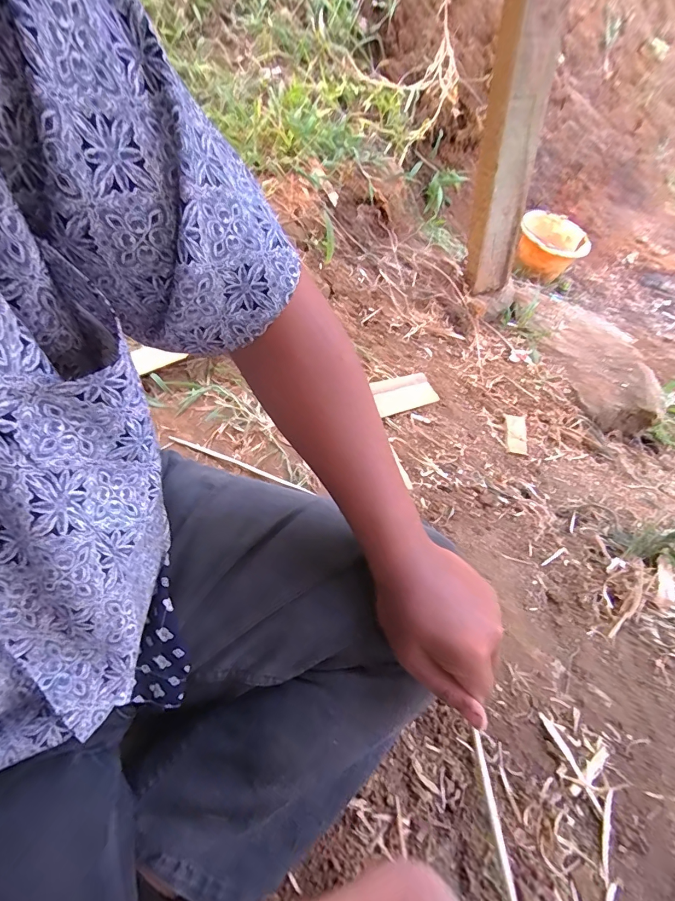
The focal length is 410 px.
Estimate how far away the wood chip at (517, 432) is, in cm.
76.8
